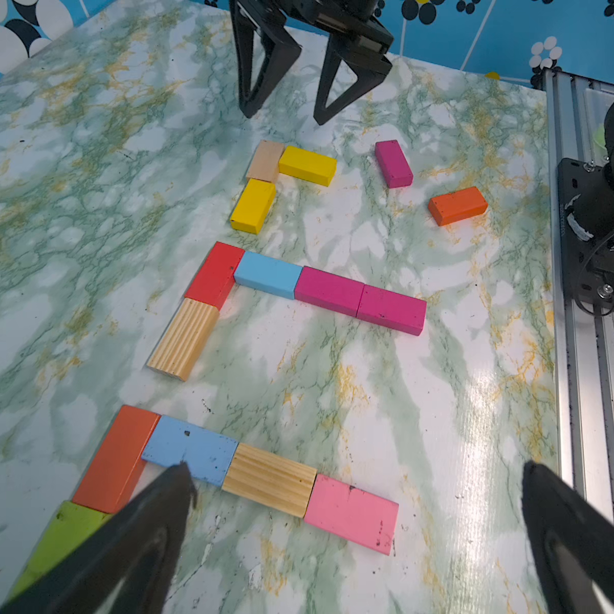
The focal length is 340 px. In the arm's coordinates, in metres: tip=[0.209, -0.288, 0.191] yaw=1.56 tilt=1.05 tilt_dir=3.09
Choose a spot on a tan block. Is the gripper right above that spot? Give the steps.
Tan block: pixel (267, 478)
Going straight down, the gripper lands at: (331, 508)
Error right in the picture: about -0.045 m
Error up in the picture: about 0.017 m
Picture right, in the arm's axes = (cos(yaw), sin(yaw)) = (cos(1.56), sin(1.56)) = (0.011, 1.000)
Picture up, in the arm's axes = (-sin(yaw), cos(yaw)) = (-1.000, 0.011)
Move = error right * picture right + error up * picture up = -0.045 * (0.011, 1.000) + 0.017 * (-1.000, 0.011) = (-0.017, -0.045) m
Goal = tip + move = (0.209, -0.288) + (-0.017, -0.045) = (0.192, -0.333) m
Length of the move = sqrt((-0.017)^2 + (-0.045)^2) = 0.048 m
Lined up (within 0.02 m)? 0.048 >= 0.02, so no
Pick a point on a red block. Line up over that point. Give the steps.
Red block: pixel (212, 282)
Going straight down, the gripper lands at: (331, 508)
Error right in the picture: about -0.112 m
Error up in the picture: about 0.163 m
Picture right, in the arm's axes = (cos(yaw), sin(yaw)) = (cos(1.56), sin(1.56)) = (0.011, 1.000)
Picture up, in the arm's axes = (-sin(yaw), cos(yaw)) = (-1.000, 0.011)
Move = error right * picture right + error up * picture up = -0.112 * (0.011, 1.000) + 0.163 * (-1.000, 0.011) = (-0.164, -0.110) m
Goal = tip + move = (0.209, -0.288) + (-0.164, -0.110) = (0.045, -0.398) m
Length of the move = sqrt((-0.164)^2 + (-0.110)^2) = 0.197 m
Lined up already (within 0.02 m)? 0.197 >= 0.02, so no
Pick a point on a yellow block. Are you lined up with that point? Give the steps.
Yellow block: pixel (304, 165)
Going straight down, the gripper lands at: (331, 508)
Error right in the picture: about -0.039 m
Error up in the picture: about 0.314 m
Picture right, in the arm's axes = (cos(yaw), sin(yaw)) = (cos(1.56), sin(1.56)) = (0.011, 1.000)
Picture up, in the arm's axes = (-sin(yaw), cos(yaw)) = (-1.000, 0.011)
Move = error right * picture right + error up * picture up = -0.039 * (0.011, 1.000) + 0.314 * (-1.000, 0.011) = (-0.314, -0.036) m
Goal = tip + move = (0.209, -0.288) + (-0.314, -0.036) = (-0.105, -0.324) m
Length of the move = sqrt((-0.314)^2 + (-0.036)^2) = 0.316 m
Lined up (within 0.02 m)? 0.316 >= 0.02, so no
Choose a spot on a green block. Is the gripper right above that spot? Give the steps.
Green block: pixel (75, 521)
Going straight down, the gripper lands at: (331, 508)
Error right in the picture: about -0.163 m
Error up in the picture: about -0.007 m
Picture right, in the arm's axes = (cos(yaw), sin(yaw)) = (cos(1.56), sin(1.56)) = (0.011, 1.000)
Picture up, in the arm's axes = (-sin(yaw), cos(yaw)) = (-1.000, 0.011)
Move = error right * picture right + error up * picture up = -0.163 * (0.011, 1.000) + (-0.007) * (-1.000, 0.011) = (0.005, -0.163) m
Goal = tip + move = (0.209, -0.288) + (0.005, -0.163) = (0.214, -0.451) m
Length of the move = sqrt(0.005^2 + (-0.163)^2) = 0.163 m
Lined up (within 0.02 m)? 0.163 >= 0.02, so no
